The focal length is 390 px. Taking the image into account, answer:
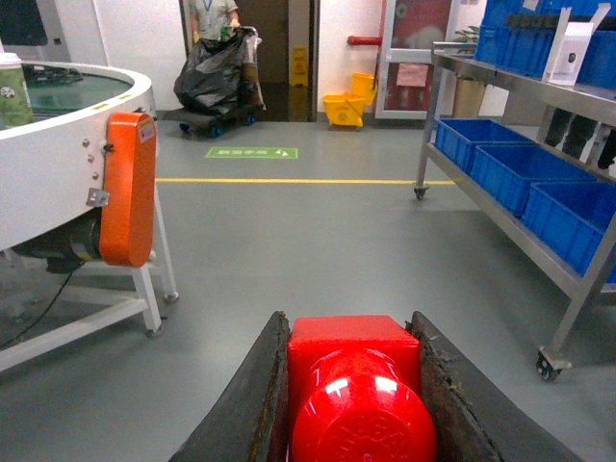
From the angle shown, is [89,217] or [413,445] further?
[89,217]

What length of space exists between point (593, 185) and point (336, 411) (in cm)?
180.7

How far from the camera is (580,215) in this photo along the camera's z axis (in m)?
1.549

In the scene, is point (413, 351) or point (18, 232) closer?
point (413, 351)

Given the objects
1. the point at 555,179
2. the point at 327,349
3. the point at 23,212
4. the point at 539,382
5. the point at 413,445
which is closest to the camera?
the point at 413,445

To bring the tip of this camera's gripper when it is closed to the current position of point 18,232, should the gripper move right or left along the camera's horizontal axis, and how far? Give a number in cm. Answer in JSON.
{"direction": "left", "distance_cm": 68.2}

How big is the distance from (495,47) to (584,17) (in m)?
0.565

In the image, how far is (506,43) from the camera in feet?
5.777

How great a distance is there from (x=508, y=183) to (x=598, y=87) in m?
0.436

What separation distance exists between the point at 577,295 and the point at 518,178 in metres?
0.534

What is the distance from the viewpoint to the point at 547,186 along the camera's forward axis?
1.476 m

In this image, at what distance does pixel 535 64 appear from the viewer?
154.6cm

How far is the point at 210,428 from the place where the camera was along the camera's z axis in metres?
0.064

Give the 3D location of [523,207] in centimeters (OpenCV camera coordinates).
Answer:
(83.6, -13.1, 152.9)

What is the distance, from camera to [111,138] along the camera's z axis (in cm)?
106.1

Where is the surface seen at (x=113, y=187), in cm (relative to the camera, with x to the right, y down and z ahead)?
(-55.3, -14.8, 107.2)

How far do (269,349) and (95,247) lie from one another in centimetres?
117.9

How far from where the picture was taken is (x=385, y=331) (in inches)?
3.48

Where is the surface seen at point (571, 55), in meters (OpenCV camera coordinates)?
(0.910, -0.652, 1.352)

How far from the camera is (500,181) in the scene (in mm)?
1641

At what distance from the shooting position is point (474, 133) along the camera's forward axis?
7.405ft

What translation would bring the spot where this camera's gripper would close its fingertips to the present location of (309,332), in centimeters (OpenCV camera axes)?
(-1.0, -0.1, -1.1)

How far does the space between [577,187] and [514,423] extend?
5.754 ft

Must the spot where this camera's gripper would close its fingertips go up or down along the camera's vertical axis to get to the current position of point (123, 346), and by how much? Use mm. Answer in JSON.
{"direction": "down", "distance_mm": 371}

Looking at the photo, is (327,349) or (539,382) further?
(539,382)

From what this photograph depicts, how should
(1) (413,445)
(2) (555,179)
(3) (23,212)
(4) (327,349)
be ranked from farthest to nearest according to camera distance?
(2) (555,179), (3) (23,212), (4) (327,349), (1) (413,445)

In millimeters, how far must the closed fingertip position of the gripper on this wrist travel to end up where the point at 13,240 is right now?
1041
